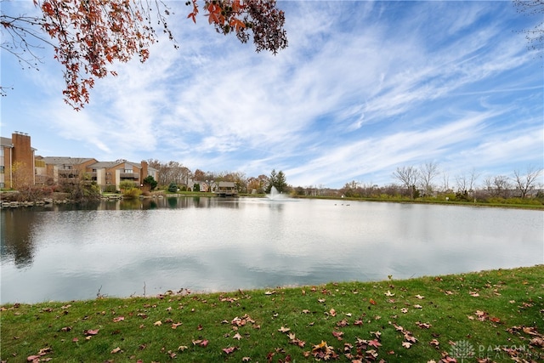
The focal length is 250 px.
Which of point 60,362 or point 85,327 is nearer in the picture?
point 60,362

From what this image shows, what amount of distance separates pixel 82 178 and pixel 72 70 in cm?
4834

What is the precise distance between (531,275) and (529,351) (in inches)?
214

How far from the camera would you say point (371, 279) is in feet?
26.1

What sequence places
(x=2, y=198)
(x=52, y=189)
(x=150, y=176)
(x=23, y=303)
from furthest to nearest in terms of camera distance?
(x=150, y=176)
(x=52, y=189)
(x=2, y=198)
(x=23, y=303)

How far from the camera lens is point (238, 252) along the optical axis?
11.1 m

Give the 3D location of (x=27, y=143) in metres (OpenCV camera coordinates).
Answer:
(-40.87, -6.40, 41.62)

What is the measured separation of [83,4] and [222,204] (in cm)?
3750

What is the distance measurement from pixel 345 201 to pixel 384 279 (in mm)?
49047

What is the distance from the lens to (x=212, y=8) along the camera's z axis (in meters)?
2.50

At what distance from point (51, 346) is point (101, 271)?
5.90 metres

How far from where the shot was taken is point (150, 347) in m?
3.43

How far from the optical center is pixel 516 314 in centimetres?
442

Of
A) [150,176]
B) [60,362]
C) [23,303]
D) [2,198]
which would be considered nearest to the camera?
[60,362]

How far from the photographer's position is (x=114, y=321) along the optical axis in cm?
429

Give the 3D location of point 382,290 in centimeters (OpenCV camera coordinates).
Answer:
(264, 259, 593)

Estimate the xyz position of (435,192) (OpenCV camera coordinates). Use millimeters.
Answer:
(42402, 2864, 64500)

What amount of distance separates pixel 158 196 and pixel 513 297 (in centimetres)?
6060

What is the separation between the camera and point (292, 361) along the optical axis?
10.1 feet

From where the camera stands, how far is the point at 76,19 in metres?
3.66

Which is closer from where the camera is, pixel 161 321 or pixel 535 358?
pixel 535 358

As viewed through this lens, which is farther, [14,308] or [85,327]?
[14,308]

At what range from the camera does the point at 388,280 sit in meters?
7.20
